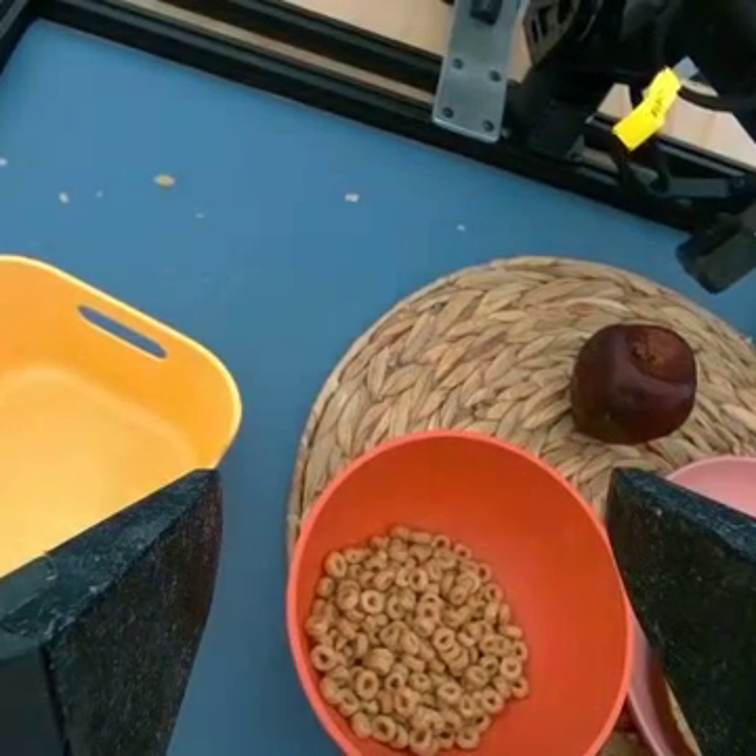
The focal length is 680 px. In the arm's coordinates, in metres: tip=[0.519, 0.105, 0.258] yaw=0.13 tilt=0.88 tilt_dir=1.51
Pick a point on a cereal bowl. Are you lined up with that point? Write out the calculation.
Cereal bowl: pixel (448, 484)
Going straight down, the gripper lands at: (296, 648)
Gap right in the image ≈ 0.073 m
Gap up in the image ≈ 0.082 m
Image right, in the arm's axes = (cos(yaw), sin(yaw)) = (cos(0.13), sin(0.13)) = (0.992, 0.130)
Image up, in the arm's axes = (-sin(yaw), cos(yaw)) = (-0.130, 0.992)
Move = gap right × image right + gap up × image up = 0.073 × (0.992, 0.130) + 0.082 × (-0.130, 0.992) = (0.062, 0.091) m
Target = tip + move = (0.519, 0.105) + (0.062, 0.091) = (0.581, 0.196) m
Distance to move = √(0.062² + 0.091²) = 0.110 m
Lined up (within 0.02 m)? 0.110 ≥ 0.02, so no
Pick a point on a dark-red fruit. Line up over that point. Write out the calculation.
Dark-red fruit: pixel (635, 376)
Going straight down, the gripper lands at: (296, 648)
Gap right in the image ≈ 0.165 m
Gap up in the image ≈ 0.136 m
Image right, in the arm's axes = (cos(yaw), sin(yaw)) = (cos(0.13), sin(0.13)) = (0.992, 0.130)
Image up, in the arm's axes = (-sin(yaw), cos(yaw)) = (-0.130, 0.992)
Move = gap right × image right + gap up × image up = 0.165 × (0.992, 0.130) + 0.136 × (-0.130, 0.992) = (0.146, 0.156) m
Target = tip + move = (0.519, 0.105) + (0.146, 0.156) = (0.665, 0.261) m
Distance to move = √(0.146² + 0.156²) = 0.214 m
Lined up before the move (within 0.02 m)? 0.214 ≥ 0.02, so no
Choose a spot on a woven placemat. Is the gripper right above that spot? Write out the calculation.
Woven placemat: pixel (460, 360)
Going straight down, the gripper lands at: (296, 648)
Gap right in the image ≈ 0.099 m
Gap up in the image ≈ 0.178 m
Image right, in the arm's axes = (cos(yaw), sin(yaw)) = (cos(0.13), sin(0.13)) = (0.992, 0.130)
Image up, in the arm's axes = (-sin(yaw), cos(yaw)) = (-0.130, 0.992)
Move = gap right × image right + gap up × image up = 0.099 × (0.992, 0.130) + 0.178 × (-0.130, 0.992) = (0.075, 0.189) m
Target = tip + move = (0.519, 0.105) + (0.075, 0.189) = (0.594, 0.294) m
Distance to move = √(0.075² + 0.189²) = 0.203 m
Lined up (within 0.02 m)? 0.203 ≥ 0.02, so no
